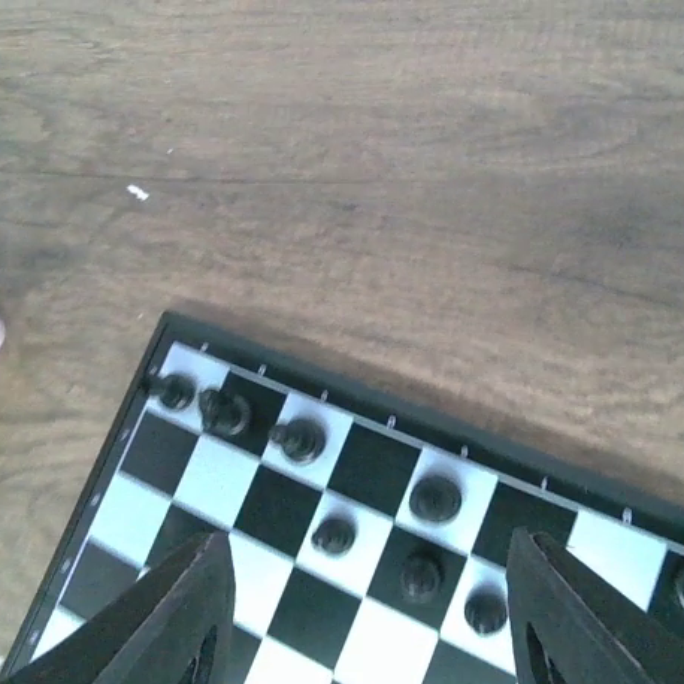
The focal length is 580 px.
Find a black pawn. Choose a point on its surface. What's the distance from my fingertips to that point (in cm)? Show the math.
Where the fingertips would meet: pixel (369, 568), depth ~ 9.5 cm
Black pawn: pixel (433, 499), depth ~ 22.6 cm
Forward = object depth - fingertip depth = 22.6 - 9.5 = 13.1 cm
Right of the fingertips ~ 2.7 cm
Down from the fingertips ~ 2.0 cm
Straight-line distance = sqrt(forward**2 + right**2 + down**2) = sqrt(13.1**2 + 2.7**2 + 2.0**2) = 13.5 cm
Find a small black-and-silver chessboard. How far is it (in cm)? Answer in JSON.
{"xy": [330, 642], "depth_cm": 22.7}
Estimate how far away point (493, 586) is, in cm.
21.8
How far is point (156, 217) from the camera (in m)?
0.314
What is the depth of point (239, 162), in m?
0.309
